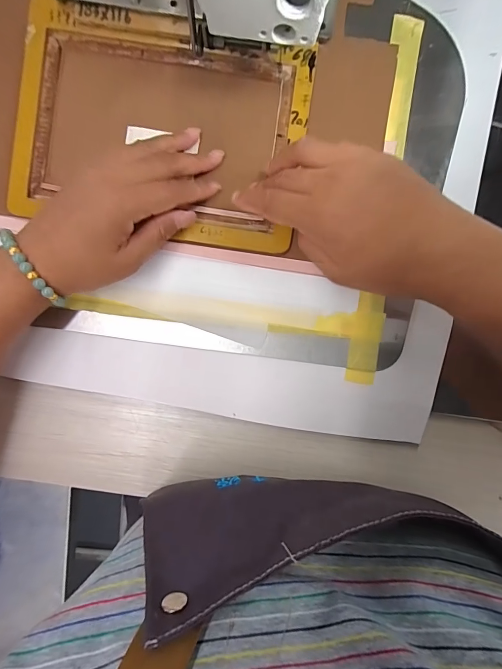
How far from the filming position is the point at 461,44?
297mm

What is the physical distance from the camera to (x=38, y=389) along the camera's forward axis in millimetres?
304

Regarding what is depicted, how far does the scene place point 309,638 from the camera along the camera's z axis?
6.65 inches

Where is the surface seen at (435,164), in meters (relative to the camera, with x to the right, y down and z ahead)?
(0.152, -0.139, 0.295)

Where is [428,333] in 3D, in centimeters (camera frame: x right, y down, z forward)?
(14.8, 0.0, 29.4)

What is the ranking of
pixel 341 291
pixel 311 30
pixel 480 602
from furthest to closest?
pixel 341 291
pixel 311 30
pixel 480 602

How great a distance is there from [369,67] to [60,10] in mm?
250

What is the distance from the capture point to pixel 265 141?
29.7 centimetres

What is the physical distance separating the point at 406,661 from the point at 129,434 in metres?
0.25

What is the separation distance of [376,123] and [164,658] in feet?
1.22

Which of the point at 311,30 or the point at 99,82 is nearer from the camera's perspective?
the point at 311,30

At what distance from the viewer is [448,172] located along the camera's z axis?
0.30 meters

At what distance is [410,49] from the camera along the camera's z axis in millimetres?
296

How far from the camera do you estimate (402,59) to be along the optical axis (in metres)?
0.30

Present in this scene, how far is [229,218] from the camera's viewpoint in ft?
0.97

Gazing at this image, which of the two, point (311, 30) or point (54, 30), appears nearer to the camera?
point (311, 30)

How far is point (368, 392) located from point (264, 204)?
0.17 metres

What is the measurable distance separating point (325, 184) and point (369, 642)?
0.790 feet

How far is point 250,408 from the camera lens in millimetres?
300

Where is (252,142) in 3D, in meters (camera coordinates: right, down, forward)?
(0.002, -0.156, 0.298)

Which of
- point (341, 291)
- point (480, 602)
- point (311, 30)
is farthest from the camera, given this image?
point (341, 291)

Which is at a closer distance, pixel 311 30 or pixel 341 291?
pixel 311 30

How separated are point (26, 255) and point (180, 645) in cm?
24.3
